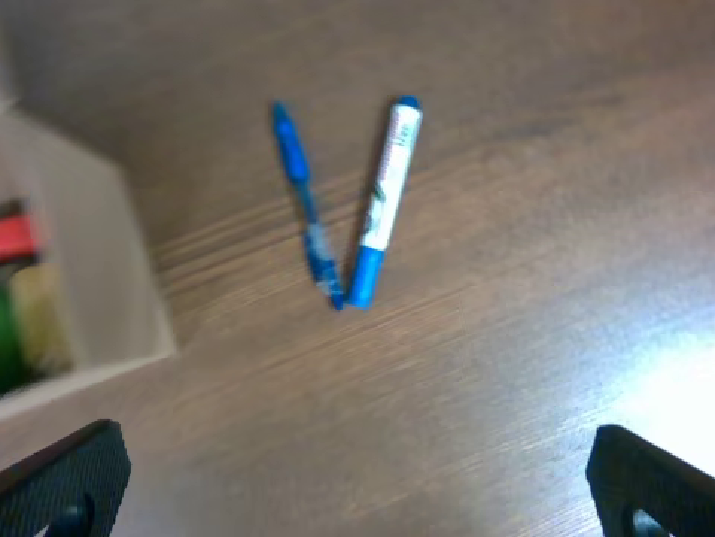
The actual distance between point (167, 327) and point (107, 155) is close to 127 mm.
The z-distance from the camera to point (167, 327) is 318 mm.
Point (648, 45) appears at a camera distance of 321 mm.
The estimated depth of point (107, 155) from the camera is 333 mm.
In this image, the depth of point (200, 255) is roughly 324 mm.
